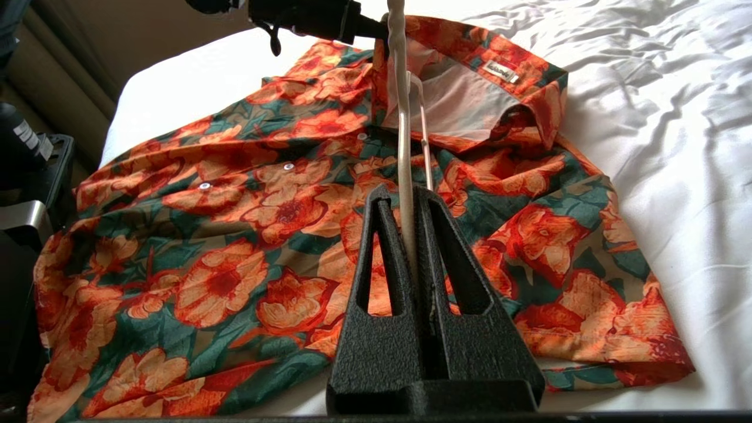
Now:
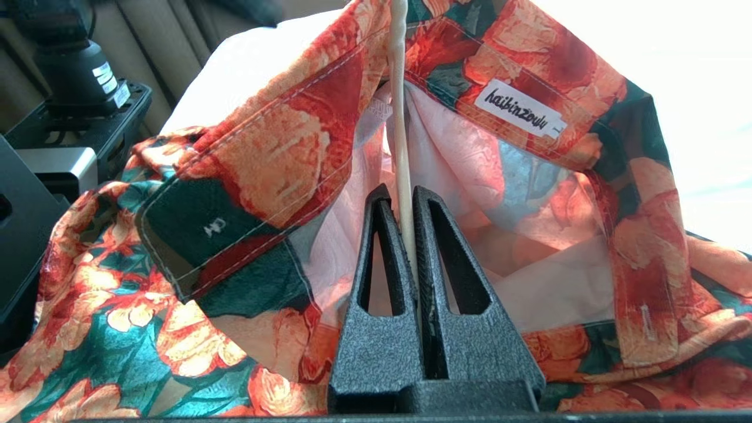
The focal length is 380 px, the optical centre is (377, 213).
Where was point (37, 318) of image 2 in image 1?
[46, 345]
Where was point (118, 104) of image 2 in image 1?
[46, 157]
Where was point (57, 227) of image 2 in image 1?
[36, 270]
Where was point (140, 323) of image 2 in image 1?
[155, 309]
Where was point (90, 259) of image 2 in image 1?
[86, 283]
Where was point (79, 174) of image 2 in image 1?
[35, 224]
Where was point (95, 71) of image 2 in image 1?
[16, 130]
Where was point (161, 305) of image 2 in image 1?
[166, 295]
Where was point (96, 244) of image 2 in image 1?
[86, 272]
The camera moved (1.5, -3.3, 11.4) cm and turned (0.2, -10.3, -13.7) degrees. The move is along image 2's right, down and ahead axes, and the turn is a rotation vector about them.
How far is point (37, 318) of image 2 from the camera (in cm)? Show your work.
Same point in image 1: (46, 345)
Lens distortion: small
With the camera's turn undone = (46, 345) rotated by (-0.2, 10.3, 13.7) degrees = (132, 265)
Disparity in x = 132 - 37 = 95 px
Pixels from centre = 132 - 377 = -245 px
Depth = (focal length * move right - pixels from centre * move ahead) / disparity = (380 * 1.5 - (-245) * 11.4) / 95 = (570 - (-2793)) / 95 = 3363 / 95 = 35.4 cm
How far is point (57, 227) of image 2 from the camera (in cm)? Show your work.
Same point in image 1: (36, 270)
Lens distortion: small
With the camera's turn undone = (36, 270) rotated by (-0.2, 10.3, 13.7) degrees = (139, 200)
Disparity in x = 139 - 57 = 82 px
Pixels from centre = 139 - 377 = -238 px
Depth = (focal length * move right - pixels from centre * move ahead) / disparity = (380 * 1.5 - (-238) * 11.4) / 82 = (570 - (-2713.2)) / 82 = 3283.2 / 82 = 40.0 cm
